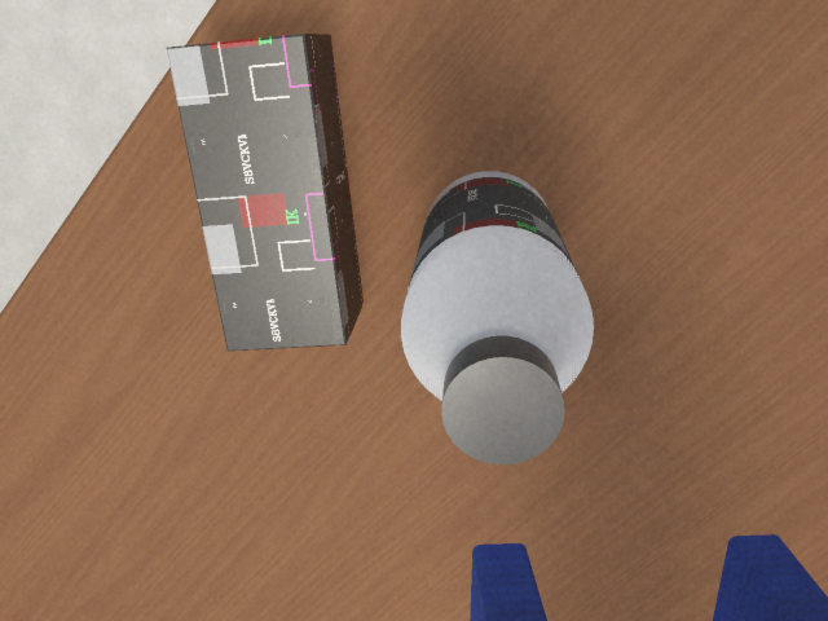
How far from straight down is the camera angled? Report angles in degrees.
22°
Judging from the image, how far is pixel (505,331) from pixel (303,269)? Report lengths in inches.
5 inches
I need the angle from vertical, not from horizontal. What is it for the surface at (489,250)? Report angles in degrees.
27°
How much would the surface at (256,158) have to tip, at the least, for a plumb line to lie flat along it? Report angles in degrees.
90°
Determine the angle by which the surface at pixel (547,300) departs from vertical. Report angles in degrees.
27°
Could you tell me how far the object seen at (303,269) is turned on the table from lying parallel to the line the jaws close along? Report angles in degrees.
85°
